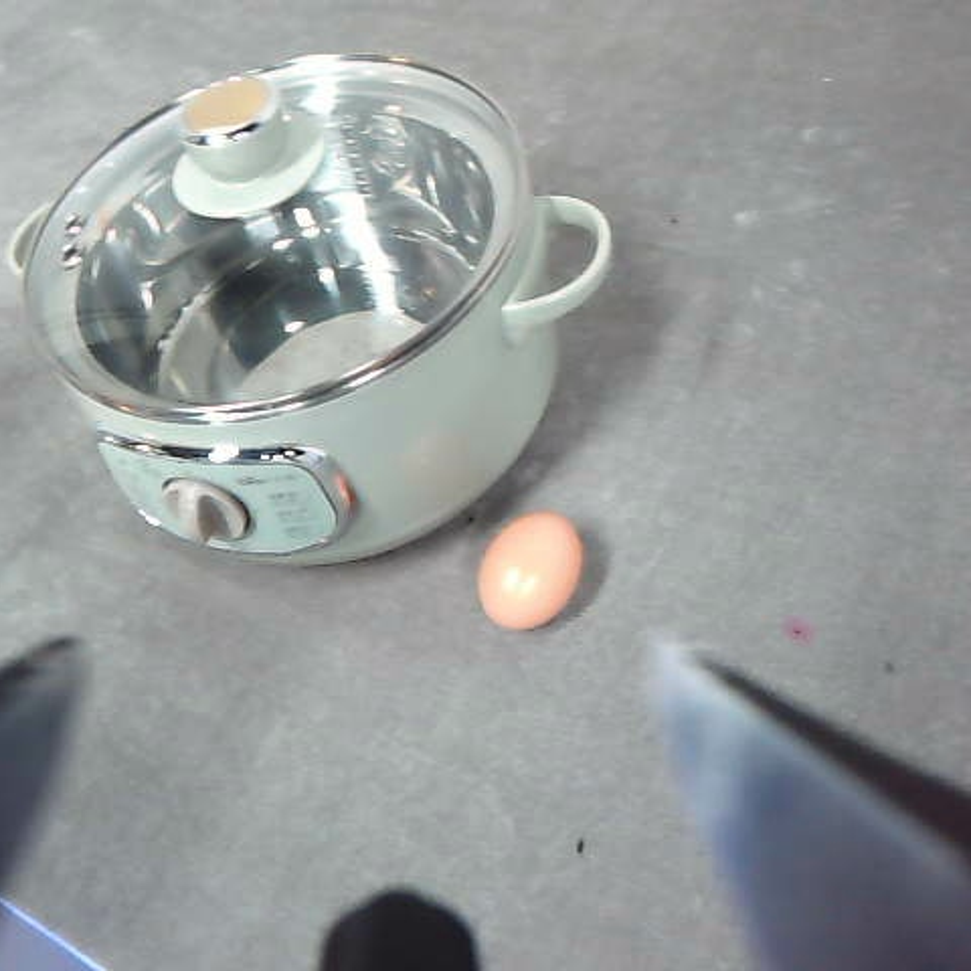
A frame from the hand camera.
Query: When the lid near (x=207, y=211) is pulled away from the egg near (x=531, y=567), which side of the lid near (x=207, y=211) goes last, left or right?
Result: Right.
Query: A stop to keep the egg near (x=531, y=567) from being dragged toward the gripper should go on which side of the egg near (x=531, y=567), left or right, in the camera's view?
Result: Left.
